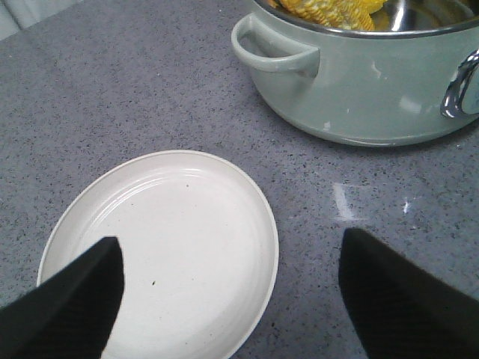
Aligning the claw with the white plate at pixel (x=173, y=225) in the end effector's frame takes 5 cm left and 10 cm down.
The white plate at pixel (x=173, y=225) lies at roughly 33 cm from the camera.
